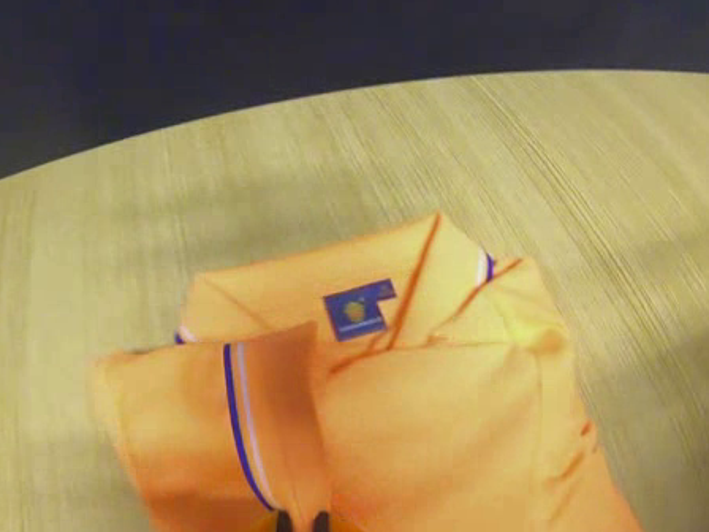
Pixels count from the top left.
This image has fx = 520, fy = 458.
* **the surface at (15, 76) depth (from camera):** 25 cm
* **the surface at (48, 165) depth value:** 36 cm
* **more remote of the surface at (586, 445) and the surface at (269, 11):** the surface at (269, 11)
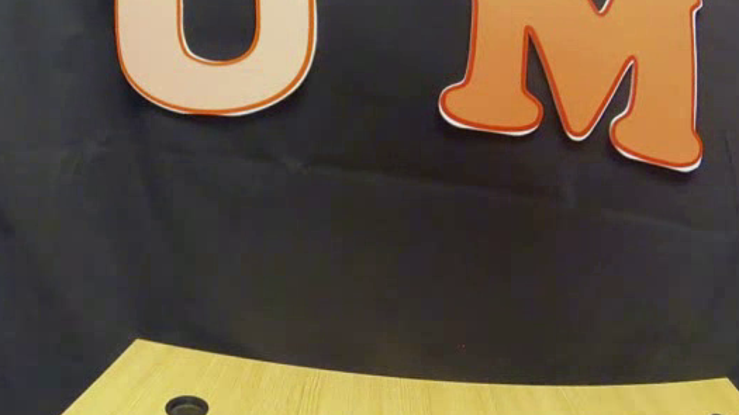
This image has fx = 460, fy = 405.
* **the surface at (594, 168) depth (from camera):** 52 cm
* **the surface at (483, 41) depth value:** 47 cm
